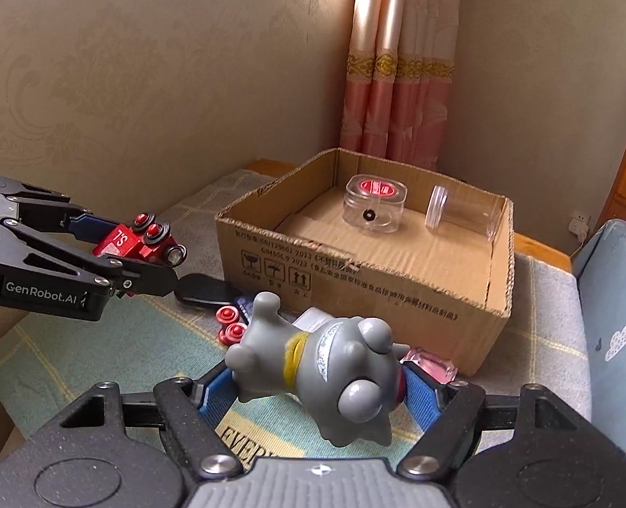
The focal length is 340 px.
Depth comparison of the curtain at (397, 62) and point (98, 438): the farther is the curtain at (397, 62).
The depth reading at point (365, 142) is 78.5 centimeters.
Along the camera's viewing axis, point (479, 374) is 25.8 centimeters out.
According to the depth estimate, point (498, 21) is 92.9 centimeters from the camera.
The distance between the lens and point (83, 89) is 28.5 centimeters.
